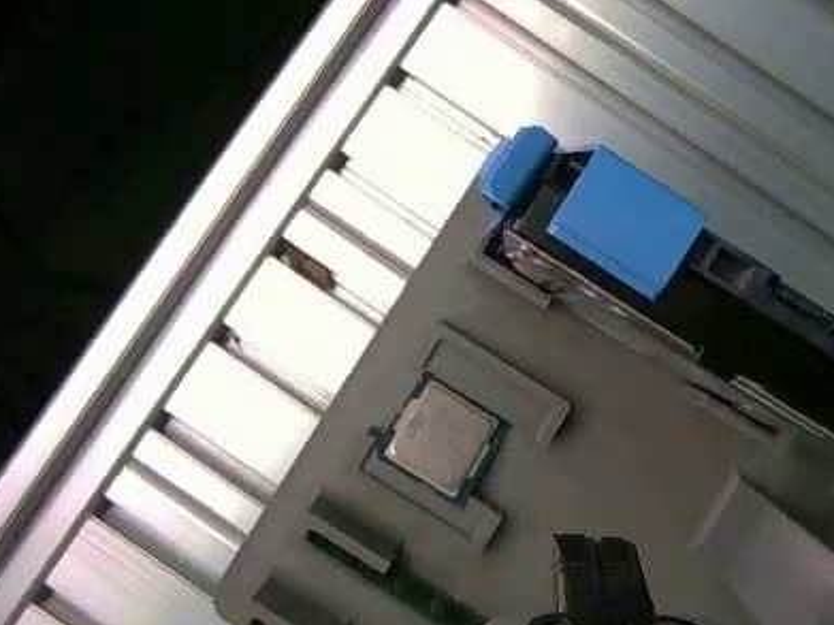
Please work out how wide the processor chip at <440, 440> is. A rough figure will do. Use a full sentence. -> Edge to edge, the processor chip at <440, 440> spans 3cm.
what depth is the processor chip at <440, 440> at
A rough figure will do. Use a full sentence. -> Looking through the camera, the processor chip at <440, 440> is about 31cm away.
